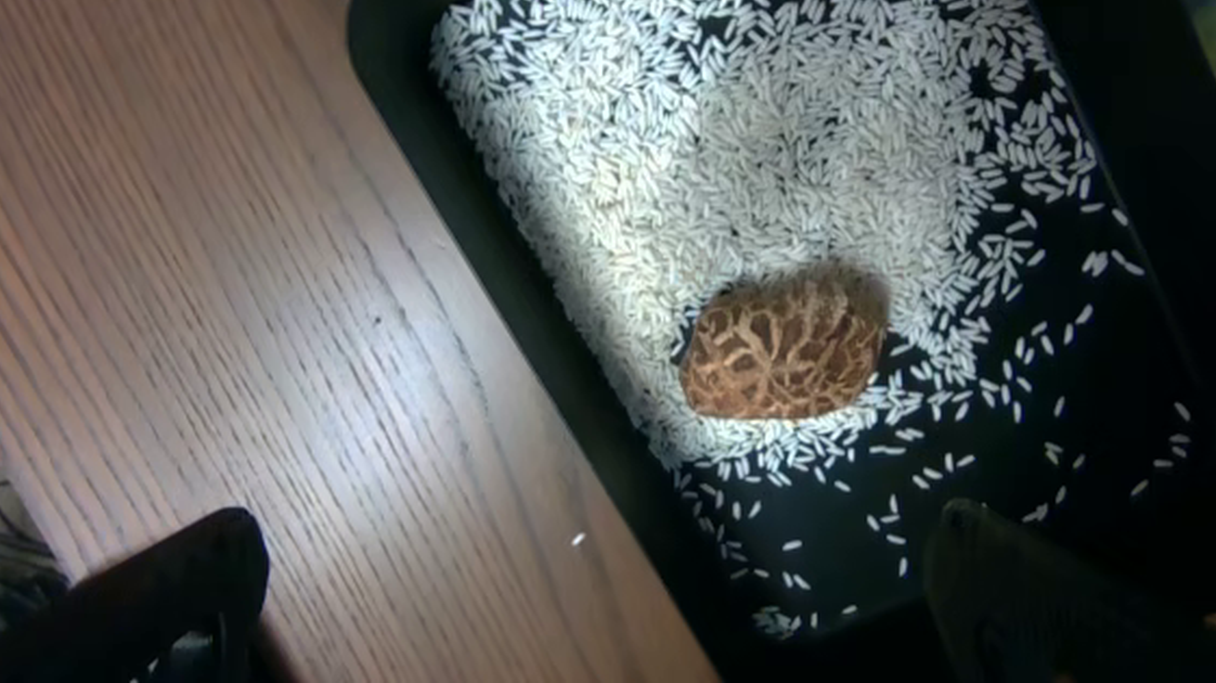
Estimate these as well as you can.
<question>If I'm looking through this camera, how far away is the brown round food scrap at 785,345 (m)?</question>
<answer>roughly 0.207 metres</answer>
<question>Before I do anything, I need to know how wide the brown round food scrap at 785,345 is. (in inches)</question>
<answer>roughly 1.7 inches</answer>
